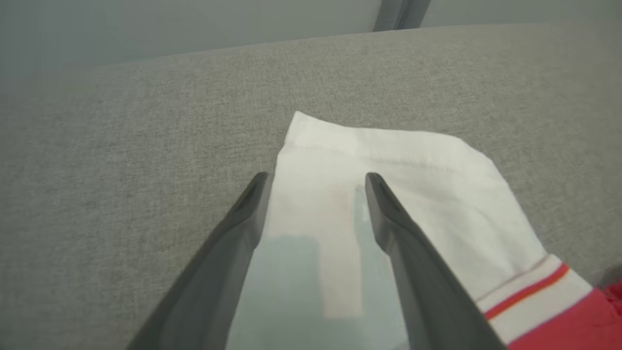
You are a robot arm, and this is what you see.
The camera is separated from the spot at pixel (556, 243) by 0.118 metres.
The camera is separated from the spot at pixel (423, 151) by 0.137 metres.
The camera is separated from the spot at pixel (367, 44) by 0.188 metres.
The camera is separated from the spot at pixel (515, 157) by 0.140 metres.
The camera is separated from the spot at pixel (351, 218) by 0.116 metres.
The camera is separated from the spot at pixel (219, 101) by 0.151 metres.
